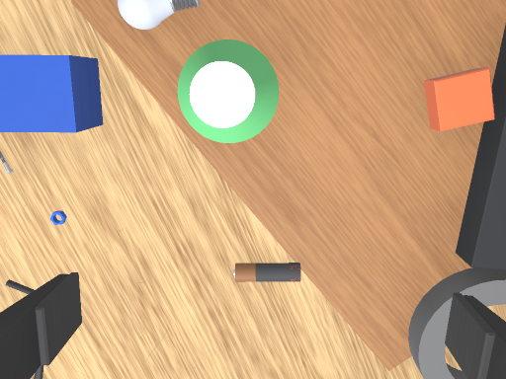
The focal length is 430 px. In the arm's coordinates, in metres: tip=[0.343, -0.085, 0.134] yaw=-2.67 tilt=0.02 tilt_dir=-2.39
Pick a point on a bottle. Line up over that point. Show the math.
Bottle: at (227, 91)
Spot straight below the gripper: (262, 169)
Offset right in the image ~ -0.018 m
Offset up in the image ~ 0.059 m
Image right, in the arm's axes = (cos(yaw), sin(yaw)) = (cos(-2.67), sin(-2.67)) = (-0.891, -0.454)
Image up, in the arm's axes = (-sin(yaw), cos(yaw)) = (0.454, -0.891)
Move = offset right * image right + offset up * image up = -0.018 * (-0.891, -0.454) + 0.059 * (0.454, -0.891) = (0.043, -0.044) m
New position = tip + move = (0.343, -0.085) + (0.043, -0.044) = (0.386, -0.129) m
Length of the move = sqrt(0.043**2 + (-0.044)**2) = 0.062 m
Lined up before the move (within 0.02 m)? 0.062 >= 0.02, so no
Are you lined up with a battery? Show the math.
Battery: at (268, 272)
Spot straight below the gripper: (262, 169)
Offset right in the image ~ 0.007 m
Offset up in the image ~ -0.077 m
Image right, in the arm's axes = (cos(yaw), sin(yaw)) = (cos(-2.67), sin(-2.67)) = (-0.891, -0.454)
Image up, in the arm's axes = (-sin(yaw), cos(yaw)) = (0.454, -0.891)
Move = offset right * image right + offset up * image up = 0.007 * (-0.891, -0.454) + (-0.077) * (0.454, -0.891) = (-0.041, 0.065) m
New position = tip + move = (0.343, -0.085) + (-0.041, 0.065) = (0.302, -0.020) m
Length of the move = sqrt((-0.041)**2 + 0.065**2) = 0.077 m
Lined up (within 0.02 m)? 0.077 >= 0.02, so no
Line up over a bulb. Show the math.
Bulb: at (151, 11)
Spot straight below the gripper: (262, 169)
Offset right in the image ~ -0.073 m
Offset up in the image ~ 0.103 m
Image right, in the arm's axes = (cos(yaw), sin(yaw)) = (cos(-2.67), sin(-2.67)) = (-0.891, -0.454)
Image up, in the arm's axes = (-sin(yaw), cos(yaw)) = (0.454, -0.891)
Move = offset right * image right + offset up * image up = -0.073 * (-0.891, -0.454) + 0.103 * (0.454, -0.891) = (0.112, -0.059) m
New position = tip + move = (0.343, -0.085) + (0.112, -0.059) = (0.455, -0.144) m
Length of the move = sqrt(0.112**2 + (-0.059)**2) = 0.127 m
Lined up before the move (within 0.02 m)? 0.127 >= 0.02, so no
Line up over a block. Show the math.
Block: at (460, 99)
Spot straight below the gripper: (262, 169)
Offset right in the image ~ 0.127 m
Offset up in the image ~ 0.056 m
Image right, in the arm's axes = (cos(yaw), sin(yaw)) = (cos(-2.67), sin(-2.67)) = (-0.891, -0.454)
Image up, in the arm's axes = (-sin(yaw), cos(yaw)) = (0.454, -0.891)
Move = offset right * image right + offset up * image up = 0.127 * (-0.891, -0.454) + 0.056 * (0.454, -0.891) = (-0.088, -0.108) m
New position = tip + move = (0.343, -0.085) + (-0.088, -0.108) = (0.255, -0.193) m
Length of the move = sqrt((-0.088)**2 + (-0.108)**2) = 0.139 m
Lined up before the move (within 0.02 m)? 0.139 >= 0.02, so no
